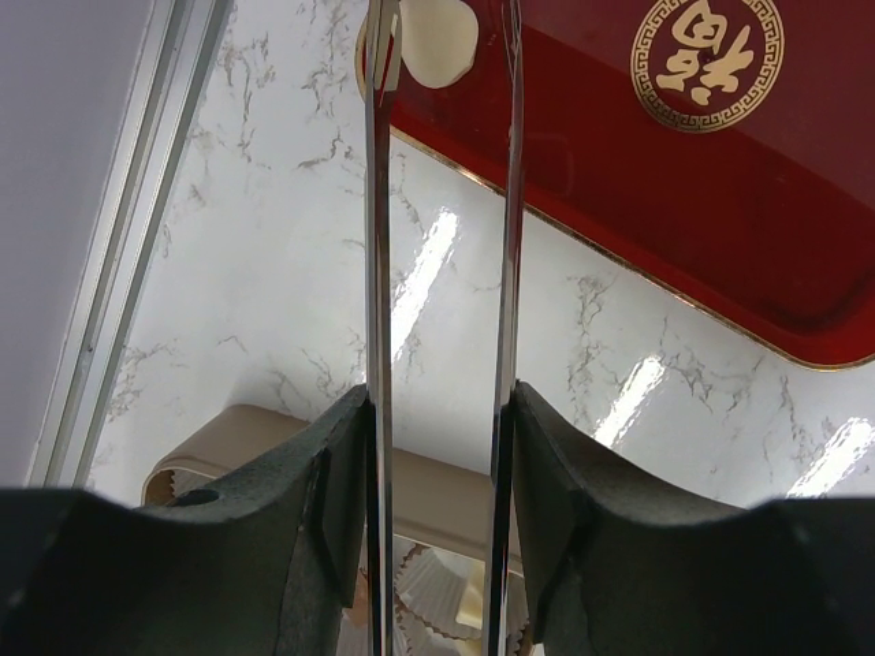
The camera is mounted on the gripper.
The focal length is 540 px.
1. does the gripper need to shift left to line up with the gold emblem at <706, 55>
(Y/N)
N
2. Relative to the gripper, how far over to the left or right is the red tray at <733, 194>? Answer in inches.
4.6 inches right
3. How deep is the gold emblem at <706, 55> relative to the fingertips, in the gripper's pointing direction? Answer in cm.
12.9 centimetres
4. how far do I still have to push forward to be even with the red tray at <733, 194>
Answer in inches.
3.9 inches
